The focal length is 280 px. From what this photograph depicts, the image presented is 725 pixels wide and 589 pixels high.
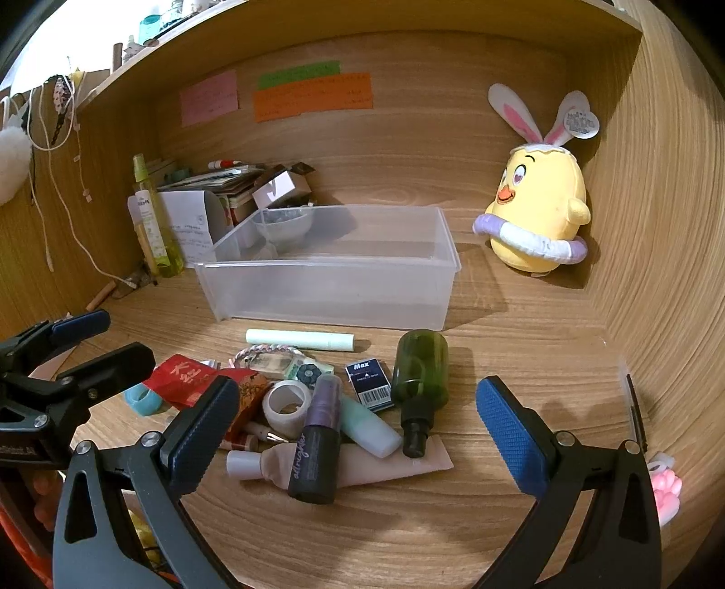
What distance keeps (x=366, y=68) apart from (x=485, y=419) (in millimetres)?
464

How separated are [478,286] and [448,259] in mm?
94

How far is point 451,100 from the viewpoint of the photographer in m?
0.327

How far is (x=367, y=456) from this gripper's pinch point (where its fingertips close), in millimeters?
69

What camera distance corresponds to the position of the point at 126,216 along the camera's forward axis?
39.7 centimetres

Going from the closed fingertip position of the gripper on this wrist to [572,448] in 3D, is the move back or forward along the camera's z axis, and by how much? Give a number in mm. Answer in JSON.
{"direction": "back", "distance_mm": 74}

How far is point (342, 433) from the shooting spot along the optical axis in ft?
0.566

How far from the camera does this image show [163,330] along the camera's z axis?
29.2 centimetres

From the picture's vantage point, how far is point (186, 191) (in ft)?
1.097

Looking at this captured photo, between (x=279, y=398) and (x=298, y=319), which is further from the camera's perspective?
(x=298, y=319)

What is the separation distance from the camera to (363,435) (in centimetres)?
15.9

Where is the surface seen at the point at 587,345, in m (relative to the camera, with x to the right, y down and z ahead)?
(0.247, 0.048, 0.222)

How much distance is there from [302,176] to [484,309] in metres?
0.359

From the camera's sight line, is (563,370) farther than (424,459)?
Yes

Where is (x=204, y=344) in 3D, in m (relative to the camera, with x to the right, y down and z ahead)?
(-0.167, 0.048, 0.270)

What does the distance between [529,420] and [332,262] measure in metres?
0.193

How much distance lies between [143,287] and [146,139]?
1.072 ft

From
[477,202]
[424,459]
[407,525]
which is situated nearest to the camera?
[407,525]

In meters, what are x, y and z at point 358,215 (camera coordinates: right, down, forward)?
(0.001, -0.113, 0.362)

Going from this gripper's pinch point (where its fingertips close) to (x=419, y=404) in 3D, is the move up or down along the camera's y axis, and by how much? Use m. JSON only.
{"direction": "down", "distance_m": 0.030}

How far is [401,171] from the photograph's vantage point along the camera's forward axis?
1.364 feet

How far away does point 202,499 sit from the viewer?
0.136m

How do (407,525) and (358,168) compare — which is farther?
(358,168)

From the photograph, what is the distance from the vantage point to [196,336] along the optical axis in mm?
281

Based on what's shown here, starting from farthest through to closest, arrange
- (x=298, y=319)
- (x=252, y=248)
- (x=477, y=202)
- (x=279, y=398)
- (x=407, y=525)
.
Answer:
(x=477, y=202) → (x=252, y=248) → (x=298, y=319) → (x=279, y=398) → (x=407, y=525)

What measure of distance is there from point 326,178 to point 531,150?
327mm

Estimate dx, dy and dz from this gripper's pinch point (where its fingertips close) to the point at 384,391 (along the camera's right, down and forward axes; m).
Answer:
(0.020, 0.033, 0.076)
